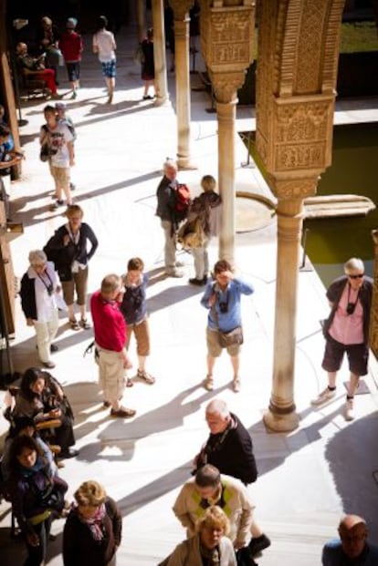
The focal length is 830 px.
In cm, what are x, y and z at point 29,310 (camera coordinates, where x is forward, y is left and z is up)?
(689, 133, -23)

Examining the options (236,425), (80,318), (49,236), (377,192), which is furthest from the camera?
(377,192)

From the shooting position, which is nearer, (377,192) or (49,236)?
(49,236)

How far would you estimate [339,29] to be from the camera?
508 cm

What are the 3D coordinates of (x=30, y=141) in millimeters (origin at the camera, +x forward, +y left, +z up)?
(12867, 2469, 2206)

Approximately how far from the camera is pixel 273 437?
641 centimetres

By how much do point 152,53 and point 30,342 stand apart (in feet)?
24.6

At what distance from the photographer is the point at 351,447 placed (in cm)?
625

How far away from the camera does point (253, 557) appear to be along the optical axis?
5340mm

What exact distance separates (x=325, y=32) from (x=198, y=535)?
10.2ft

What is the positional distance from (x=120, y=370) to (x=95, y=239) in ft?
5.03

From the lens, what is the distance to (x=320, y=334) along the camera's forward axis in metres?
7.69

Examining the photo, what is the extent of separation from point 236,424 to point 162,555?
3.62ft

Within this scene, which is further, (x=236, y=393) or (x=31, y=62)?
(x=31, y=62)

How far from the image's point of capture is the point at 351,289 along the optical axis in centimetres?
619

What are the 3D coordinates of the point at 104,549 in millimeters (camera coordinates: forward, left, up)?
(4582, 469, -1480)

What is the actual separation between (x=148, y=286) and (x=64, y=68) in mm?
9637

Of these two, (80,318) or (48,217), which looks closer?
(80,318)

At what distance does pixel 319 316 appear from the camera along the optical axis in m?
7.97

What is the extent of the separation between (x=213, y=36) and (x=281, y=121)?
243 centimetres

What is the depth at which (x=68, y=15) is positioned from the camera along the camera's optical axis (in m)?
20.3

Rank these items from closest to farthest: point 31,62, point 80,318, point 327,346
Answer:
point 327,346 → point 80,318 → point 31,62

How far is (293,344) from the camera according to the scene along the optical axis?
20.7ft
